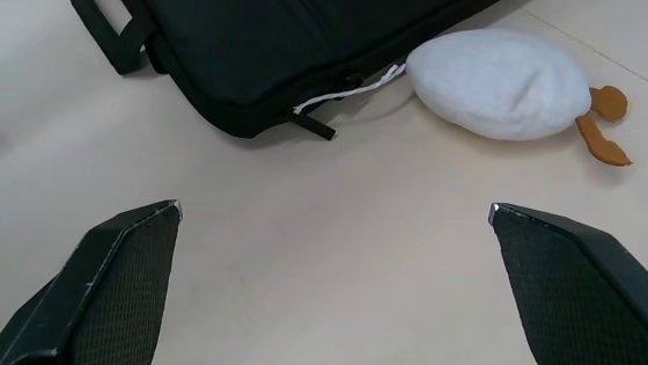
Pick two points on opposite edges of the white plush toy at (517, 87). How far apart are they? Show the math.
Physical size ≈ 12.6 cm
Edges: (406, 63), (625, 111)
Apparent size = √((625 - 406)² + (111 - 63)²) = 224 px
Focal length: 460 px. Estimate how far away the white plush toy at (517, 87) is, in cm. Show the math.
Depth = focal length · physical size / apparent size = 460 · 12.6 / 224 = 25.9 cm
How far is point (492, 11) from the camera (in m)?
0.320
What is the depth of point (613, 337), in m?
0.064
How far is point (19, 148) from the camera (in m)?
0.305
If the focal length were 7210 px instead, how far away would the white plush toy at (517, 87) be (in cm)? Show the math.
Depth = focal length · physical size / apparent size = 7210 · 12.6 / 224 = 405.6 cm
